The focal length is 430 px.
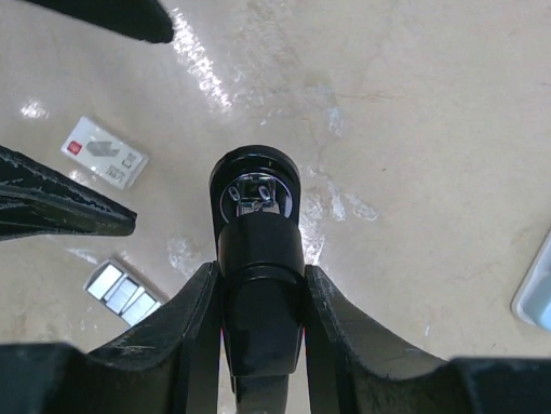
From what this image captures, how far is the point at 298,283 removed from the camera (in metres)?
0.127

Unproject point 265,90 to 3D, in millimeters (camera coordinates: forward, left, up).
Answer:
(344, 8, 93)

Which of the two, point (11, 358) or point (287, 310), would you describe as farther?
point (287, 310)

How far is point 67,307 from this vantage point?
32.3 centimetres

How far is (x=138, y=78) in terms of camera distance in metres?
0.332

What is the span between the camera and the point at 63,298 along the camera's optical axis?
0.323 m

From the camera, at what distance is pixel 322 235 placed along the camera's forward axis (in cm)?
34.7

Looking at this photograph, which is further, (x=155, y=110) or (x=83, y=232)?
(x=155, y=110)

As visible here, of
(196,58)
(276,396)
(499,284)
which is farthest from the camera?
(499,284)

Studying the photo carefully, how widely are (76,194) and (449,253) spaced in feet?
1.042

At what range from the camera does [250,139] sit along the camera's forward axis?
1.122 feet

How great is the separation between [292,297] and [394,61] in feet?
0.994

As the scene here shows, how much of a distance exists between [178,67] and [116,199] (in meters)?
0.114

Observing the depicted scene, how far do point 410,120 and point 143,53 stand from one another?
222 mm

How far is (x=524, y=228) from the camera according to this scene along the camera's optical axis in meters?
0.368

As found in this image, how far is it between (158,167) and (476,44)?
0.285 m

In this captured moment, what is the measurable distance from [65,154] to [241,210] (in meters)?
0.213

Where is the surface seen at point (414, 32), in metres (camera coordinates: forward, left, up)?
(0.359, -0.116, 0.145)

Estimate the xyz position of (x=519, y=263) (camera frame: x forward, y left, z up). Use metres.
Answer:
(0.367, -0.211, -0.049)

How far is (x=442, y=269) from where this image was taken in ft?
1.176

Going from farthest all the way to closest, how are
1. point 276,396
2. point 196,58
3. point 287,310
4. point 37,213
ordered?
point 196,58
point 276,396
point 37,213
point 287,310

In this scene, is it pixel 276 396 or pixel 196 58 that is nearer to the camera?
pixel 276 396

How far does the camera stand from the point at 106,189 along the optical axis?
32.8 cm
